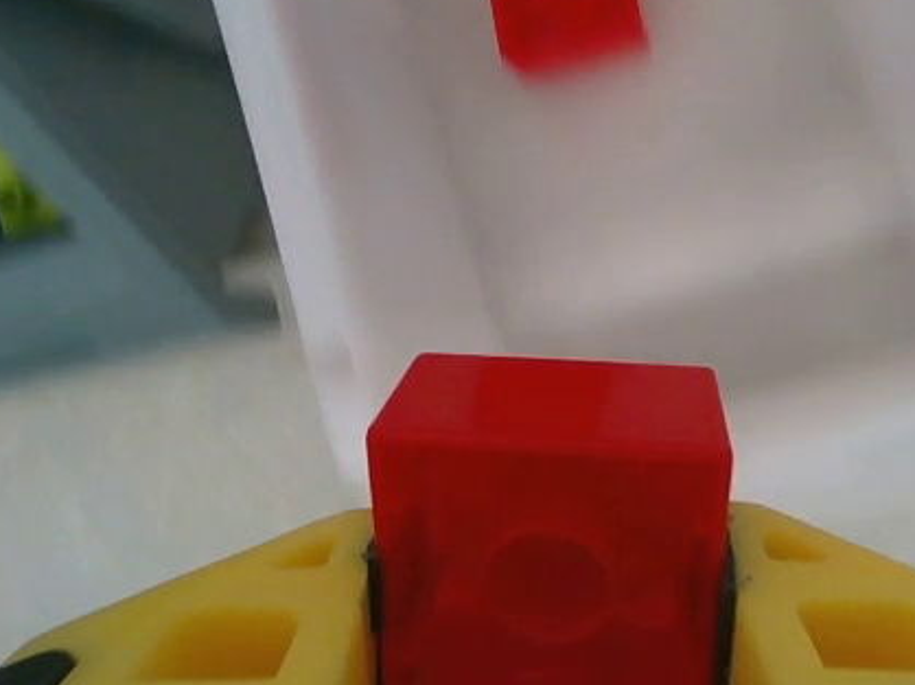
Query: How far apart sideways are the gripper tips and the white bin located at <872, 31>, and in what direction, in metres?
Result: Approximately 0.075 m to the right.
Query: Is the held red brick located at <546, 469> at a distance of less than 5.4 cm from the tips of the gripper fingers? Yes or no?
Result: yes
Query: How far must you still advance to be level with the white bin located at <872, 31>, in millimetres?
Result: That'd be 128 mm.
